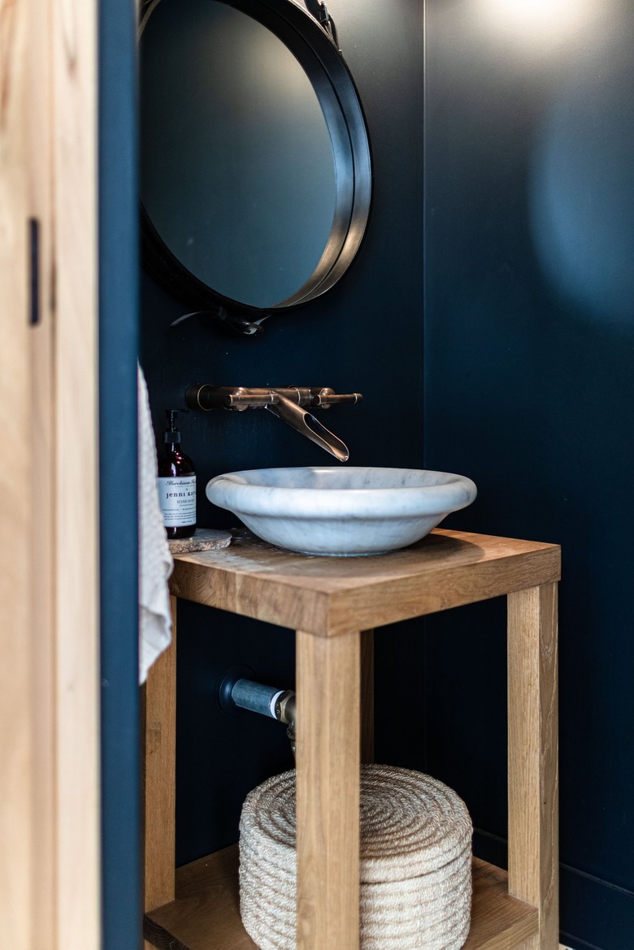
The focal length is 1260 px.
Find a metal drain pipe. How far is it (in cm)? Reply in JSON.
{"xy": [258, 699], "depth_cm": 214.4}
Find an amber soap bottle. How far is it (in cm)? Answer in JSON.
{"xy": [175, 484], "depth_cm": 198.3}
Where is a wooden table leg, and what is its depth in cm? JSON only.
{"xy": [161, 775], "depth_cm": 202.4}
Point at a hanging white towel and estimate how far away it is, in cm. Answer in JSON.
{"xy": [152, 546], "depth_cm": 157.9}
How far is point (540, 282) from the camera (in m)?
2.376
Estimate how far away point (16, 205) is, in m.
1.430
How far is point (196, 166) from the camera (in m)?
2.149
